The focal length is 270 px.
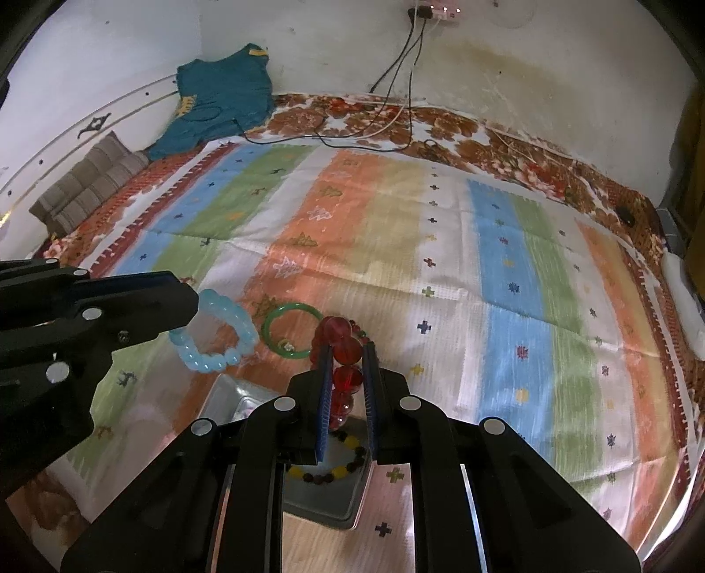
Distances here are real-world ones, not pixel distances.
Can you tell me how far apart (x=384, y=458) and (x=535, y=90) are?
1.072m

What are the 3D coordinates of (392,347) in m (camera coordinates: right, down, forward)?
(0.047, 0.067, 0.302)

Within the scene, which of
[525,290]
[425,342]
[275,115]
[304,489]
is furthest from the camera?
[275,115]

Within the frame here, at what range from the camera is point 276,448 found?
62 mm

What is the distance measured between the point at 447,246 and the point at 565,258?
11.31 inches

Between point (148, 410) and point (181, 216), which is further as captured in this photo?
point (181, 216)

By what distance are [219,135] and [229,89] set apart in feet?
0.819

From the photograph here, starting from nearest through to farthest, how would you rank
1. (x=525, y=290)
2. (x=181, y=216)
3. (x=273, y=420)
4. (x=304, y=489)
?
(x=273, y=420) < (x=304, y=489) < (x=525, y=290) < (x=181, y=216)

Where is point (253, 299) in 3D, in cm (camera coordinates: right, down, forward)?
(-12.5, 1.5, 33.0)

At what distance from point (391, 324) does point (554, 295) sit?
0.299 meters

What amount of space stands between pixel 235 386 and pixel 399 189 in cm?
45.3

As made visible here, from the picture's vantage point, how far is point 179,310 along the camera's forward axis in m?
0.090

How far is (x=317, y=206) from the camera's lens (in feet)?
1.510

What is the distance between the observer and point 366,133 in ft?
2.249

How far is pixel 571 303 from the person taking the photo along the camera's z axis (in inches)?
13.90

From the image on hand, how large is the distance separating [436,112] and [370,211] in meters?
0.598

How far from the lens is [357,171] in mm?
544

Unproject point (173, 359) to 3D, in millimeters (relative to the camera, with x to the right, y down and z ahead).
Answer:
(-208, 83, 260)

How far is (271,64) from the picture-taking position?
0.779 m

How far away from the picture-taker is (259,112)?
2.394ft

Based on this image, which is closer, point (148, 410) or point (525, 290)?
point (148, 410)

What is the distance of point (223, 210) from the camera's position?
445 mm

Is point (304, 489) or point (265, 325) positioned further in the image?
point (265, 325)
